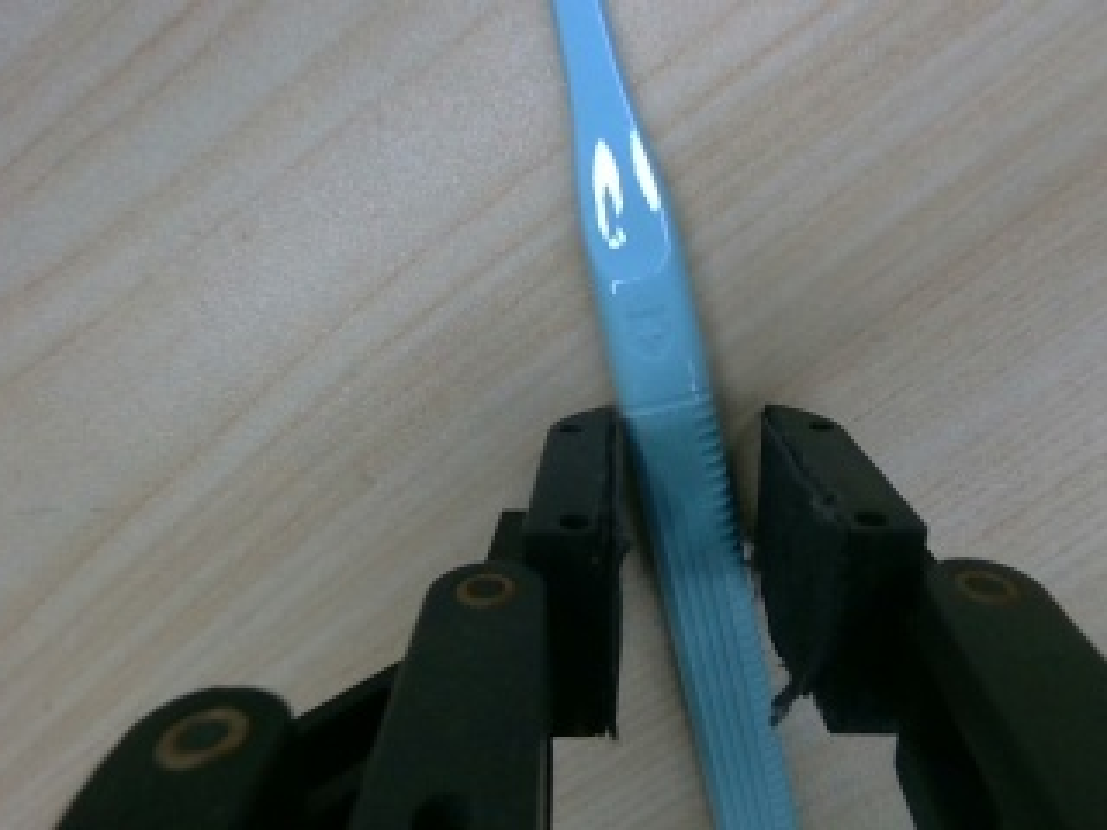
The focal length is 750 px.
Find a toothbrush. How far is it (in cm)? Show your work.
Pixel: (631, 247)
Opposite edges: (626, 424), (714, 405)
Size in the image = √((714 - 626)² + (424 - 405)²) = 90 px
Real size ≈ 1.3 cm
Depth = focal length × real size / size in the image = 750 × 1.3 / 90 = 10.8 cm
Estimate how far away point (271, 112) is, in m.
0.099
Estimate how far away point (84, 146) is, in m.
0.100
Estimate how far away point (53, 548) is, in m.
0.112
